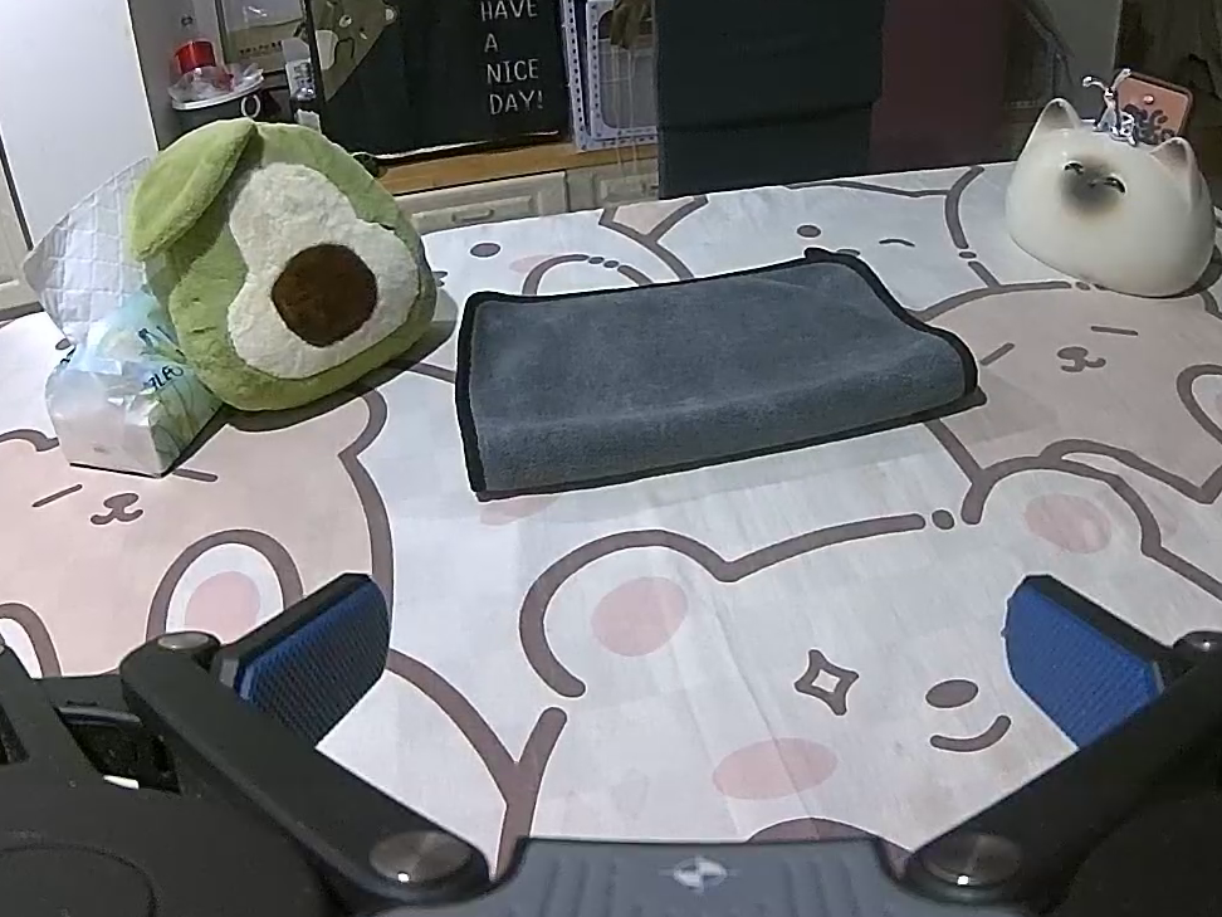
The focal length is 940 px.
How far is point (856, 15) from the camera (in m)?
1.42
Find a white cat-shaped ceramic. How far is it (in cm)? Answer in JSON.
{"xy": [1122, 215], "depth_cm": 64.9}
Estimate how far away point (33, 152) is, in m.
1.88
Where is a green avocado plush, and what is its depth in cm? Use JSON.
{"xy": [291, 278], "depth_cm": 54.1}
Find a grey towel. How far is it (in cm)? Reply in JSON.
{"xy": [800, 351], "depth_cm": 59.4}
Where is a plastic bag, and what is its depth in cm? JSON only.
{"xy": [130, 403], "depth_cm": 49.0}
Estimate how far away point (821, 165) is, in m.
1.56
